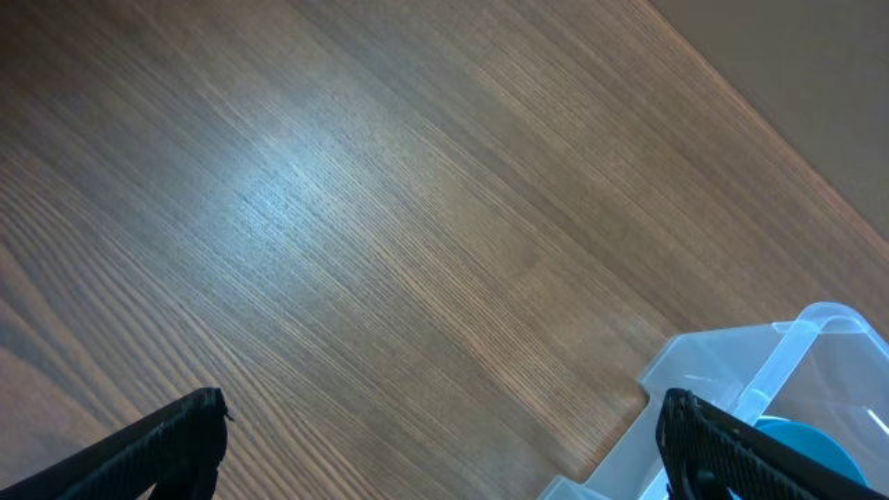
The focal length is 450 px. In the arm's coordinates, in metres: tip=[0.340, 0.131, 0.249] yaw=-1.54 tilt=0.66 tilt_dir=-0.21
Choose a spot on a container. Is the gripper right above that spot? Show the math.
Container: pixel (798, 354)
Going straight down, the gripper lands at: (381, 354)
Gap right in the picture: about 0.233 m
Gap up in the picture: about 0.006 m
Picture right, in the arm's axes = (cos(yaw), sin(yaw)) = (cos(-1.54), sin(-1.54)) = (0.031, -1.000)
Picture up, in the arm's axes = (-sin(yaw), cos(yaw)) = (1.000, 0.031)
Move = gap right * picture right + gap up * picture up = 0.233 * (0.031, -1.000) + 0.006 * (1.000, 0.031) = (0.013, -0.233) m
Target = tip + move = (0.340, 0.131) + (0.013, -0.233) = (0.353, -0.102) m
Length of the move = sqrt(0.013^2 + (-0.233)^2) = 0.233 m
Lined up (within 0.02 m)? 0.233 >= 0.02, so no
